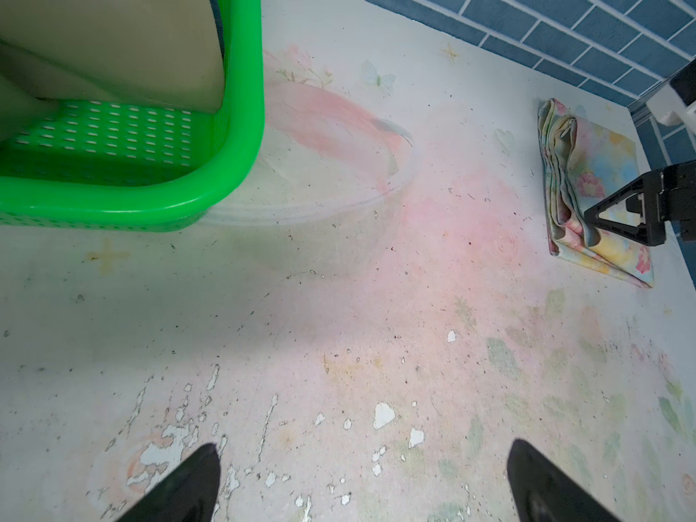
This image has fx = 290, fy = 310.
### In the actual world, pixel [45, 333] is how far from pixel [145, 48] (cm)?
16.8

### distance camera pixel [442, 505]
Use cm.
23.0

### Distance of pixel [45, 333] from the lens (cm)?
18.5

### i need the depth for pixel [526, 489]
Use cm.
7.4

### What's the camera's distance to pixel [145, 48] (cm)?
18.0

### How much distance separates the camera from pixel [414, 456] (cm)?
23.5

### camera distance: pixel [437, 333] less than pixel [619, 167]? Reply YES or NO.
YES

